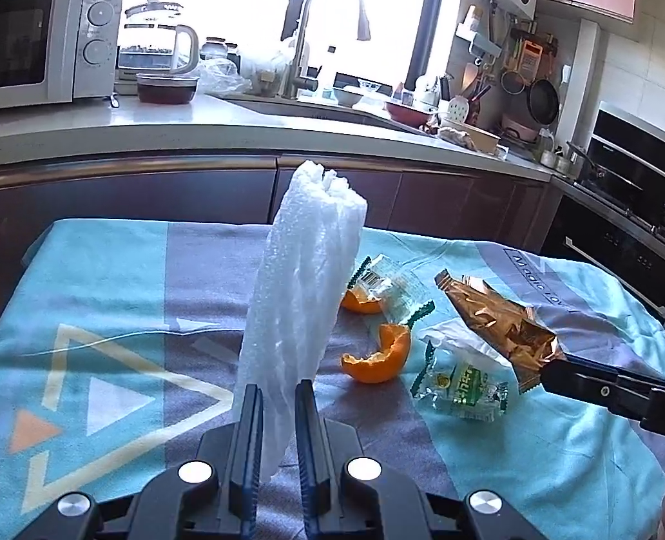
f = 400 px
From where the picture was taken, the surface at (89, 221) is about 374 millimetres away.
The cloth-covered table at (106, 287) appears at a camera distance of 289 millimetres.
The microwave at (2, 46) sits 407 millimetres from the camera.
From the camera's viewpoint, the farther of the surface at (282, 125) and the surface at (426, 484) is the surface at (282, 125).
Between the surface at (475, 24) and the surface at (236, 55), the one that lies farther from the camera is the surface at (475, 24).
